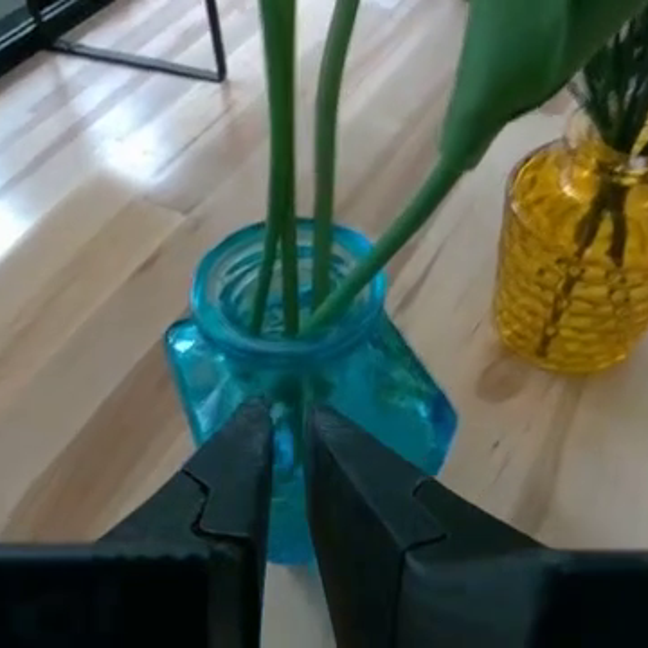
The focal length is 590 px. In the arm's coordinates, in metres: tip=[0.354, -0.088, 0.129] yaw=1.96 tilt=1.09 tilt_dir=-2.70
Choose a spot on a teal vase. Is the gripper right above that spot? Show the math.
Teal vase: at (301, 389)
Going straight down, the gripper lands at: (310, 625)
Offset right in the picture: about 0.002 m
Offset up in the picture: about 0.022 m
Picture right, in the arm's axes = (cos(yaw), sin(yaw)) = (cos(1.96), sin(1.96)) = (-0.379, 0.925)
Picture up, in the arm's axes = (-sin(yaw), cos(yaw)) = (-0.925, -0.379)
Move = offset right * picture right + offset up * picture up = 0.002 * (-0.379, 0.925) + 0.022 * (-0.925, -0.379) = (-0.021, -0.006) m
New position = tip + move = (0.354, -0.088) + (-0.021, -0.006) = (0.333, -0.094) m
Length of the move = sqrt((-0.021)^2 + (-0.006)^2) = 0.022 m
Lined up (within 0.02 m)? 0.022 >= 0.02, so no
